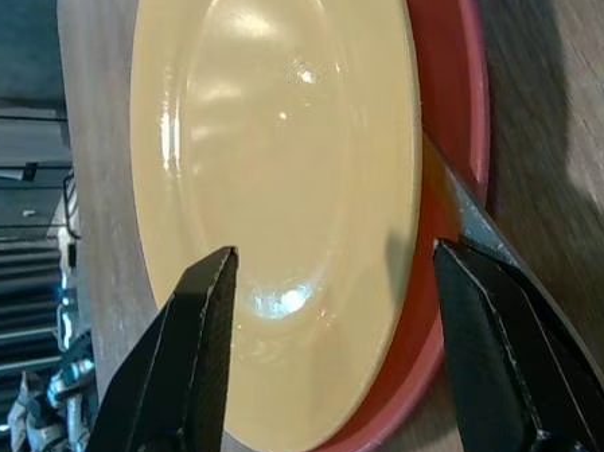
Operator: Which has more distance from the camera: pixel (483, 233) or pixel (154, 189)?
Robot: pixel (154, 189)
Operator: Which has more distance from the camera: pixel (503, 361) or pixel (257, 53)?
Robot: pixel (257, 53)
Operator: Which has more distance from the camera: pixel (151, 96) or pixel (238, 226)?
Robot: pixel (151, 96)
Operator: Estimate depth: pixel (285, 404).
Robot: 0.178 m
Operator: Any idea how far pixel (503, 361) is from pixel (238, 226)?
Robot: 0.157 m
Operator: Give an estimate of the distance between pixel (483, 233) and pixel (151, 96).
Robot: 0.203 m
